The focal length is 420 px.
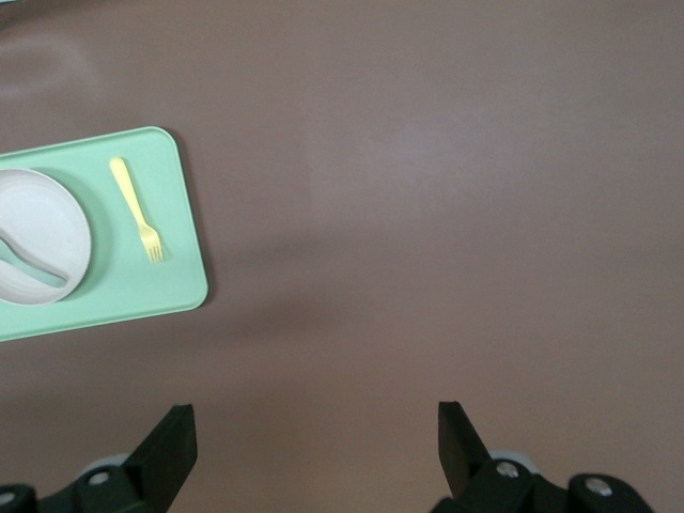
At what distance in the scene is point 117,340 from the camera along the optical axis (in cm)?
63.0

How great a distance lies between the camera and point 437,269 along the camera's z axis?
59.8 centimetres

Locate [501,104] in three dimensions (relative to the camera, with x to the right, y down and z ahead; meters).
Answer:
(0.214, -0.210, 0.561)

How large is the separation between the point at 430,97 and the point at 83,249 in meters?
0.543

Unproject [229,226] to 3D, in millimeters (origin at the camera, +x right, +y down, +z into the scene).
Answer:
(-167, -47, 598)

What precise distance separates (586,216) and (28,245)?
2.660 ft

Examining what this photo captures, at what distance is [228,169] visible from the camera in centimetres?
58.6

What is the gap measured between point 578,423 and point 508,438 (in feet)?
0.357

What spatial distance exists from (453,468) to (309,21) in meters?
0.579

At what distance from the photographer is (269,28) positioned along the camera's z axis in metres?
0.556

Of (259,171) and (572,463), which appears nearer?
(259,171)

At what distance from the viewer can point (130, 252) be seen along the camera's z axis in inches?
23.85

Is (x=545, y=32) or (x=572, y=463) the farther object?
(x=572, y=463)

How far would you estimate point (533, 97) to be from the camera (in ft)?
1.832

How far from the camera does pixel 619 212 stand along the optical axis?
577 mm

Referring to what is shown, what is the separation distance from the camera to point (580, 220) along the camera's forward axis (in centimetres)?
58.1

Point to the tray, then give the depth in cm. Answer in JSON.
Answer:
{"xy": [160, 289], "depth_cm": 61.3}

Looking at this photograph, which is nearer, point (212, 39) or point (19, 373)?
point (212, 39)
